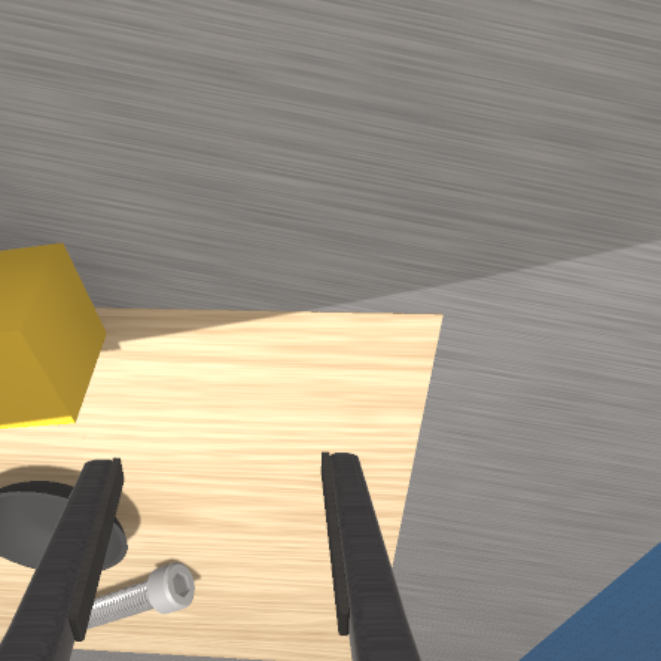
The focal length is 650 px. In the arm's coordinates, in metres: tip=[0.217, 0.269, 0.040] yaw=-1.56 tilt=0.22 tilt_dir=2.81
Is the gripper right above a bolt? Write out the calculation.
Bolt: at (154, 593)
Where the gripper would land: (262, 153)
Gap right in the image ≈ -0.068 m
Gap up in the image ≈ -0.257 m
Image right, in the arm's axes = (cos(yaw), sin(yaw)) = (cos(-1.56), sin(-1.56)) = (0.011, -1.000)
Image up, in the arm's axes = (-sin(yaw), cos(yaw)) = (1.000, 0.011)
Move = gap right × image right + gap up × image up = -0.068 × (0.011, -1.000) + (-0.257) × (1.000, 0.011) = (-0.258, 0.065) m
Goal = tip + move = (0.217, 0.269) + (-0.258, 0.065) = (-0.041, 0.334) m
Distance to move = √((-0.258)² + 0.065²) = 0.266 m
Lined up (within 0.02 m)? 0.266 ≥ 0.02, so no
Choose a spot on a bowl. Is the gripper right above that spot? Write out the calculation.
Bowl: at (30, 523)
Where the gripper would land: (262, 153)
Gap right in the image ≈ -0.131 m
Gap up in the image ≈ -0.215 m
Image right, in the arm's axes = (cos(yaw), sin(yaw)) = (cos(-1.56), sin(-1.56)) = (0.011, -1.000)
Image up, in the arm's axes = (-sin(yaw), cos(yaw)) = (1.000, 0.011)
Move = gap right × image right + gap up × image up = -0.131 × (0.011, -1.000) + (-0.215) × (1.000, 0.011) = (-0.216, 0.129) m
Goal = tip + move = (0.217, 0.269) + (-0.216, 0.129) = (0.001, 0.398) m
Distance to move = √((-0.216)² + 0.129²) = 0.252 m
Lined up (within 0.02 m)? 0.252 ≥ 0.02, so no
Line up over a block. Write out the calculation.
Block: at (5, 340)
Where the gripper would land: (262, 153)
Gap right in the image ≈ -0.075 m
Gap up in the image ≈ -0.038 m
Image right, in the arm's axes = (cos(yaw), sin(yaw)) = (cos(-1.56), sin(-1.56)) = (0.011, -1.000)
Image up, in the arm's axes = (-sin(yaw), cos(yaw)) = (1.000, 0.011)
Move = gap right × image right + gap up × image up = -0.075 × (0.011, -1.000) + (-0.038) × (1.000, 0.011) = (-0.039, 0.075) m
Goal = tip + move = (0.217, 0.269) + (-0.039, 0.075) = (0.178, 0.344) m
Distance to move = √((-0.039)² + 0.075²) = 0.085 m
Lined up before moving (within 0.02 m)? 0.085 ≥ 0.02, so no
